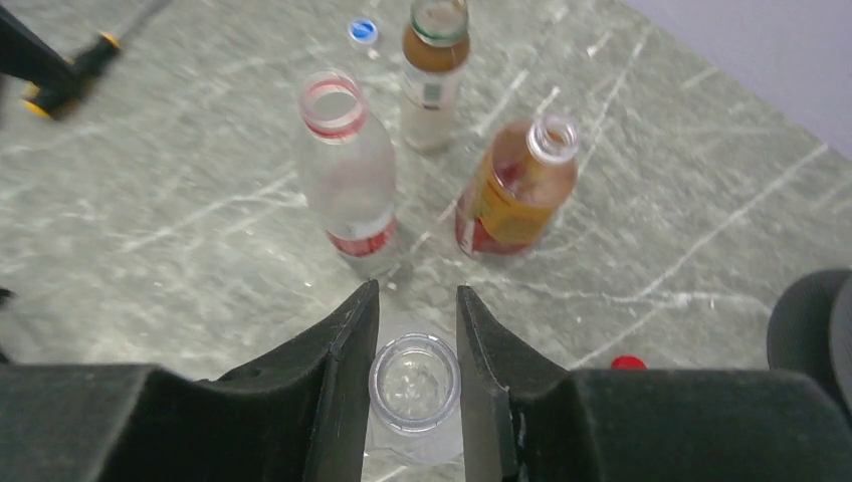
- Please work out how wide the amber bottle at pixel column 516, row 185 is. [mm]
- 63 mm
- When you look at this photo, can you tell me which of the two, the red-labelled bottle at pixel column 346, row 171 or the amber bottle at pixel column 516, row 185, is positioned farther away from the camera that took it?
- the amber bottle
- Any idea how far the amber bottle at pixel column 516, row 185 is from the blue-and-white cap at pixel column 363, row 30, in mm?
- 296 mm
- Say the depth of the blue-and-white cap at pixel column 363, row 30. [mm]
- 472 mm
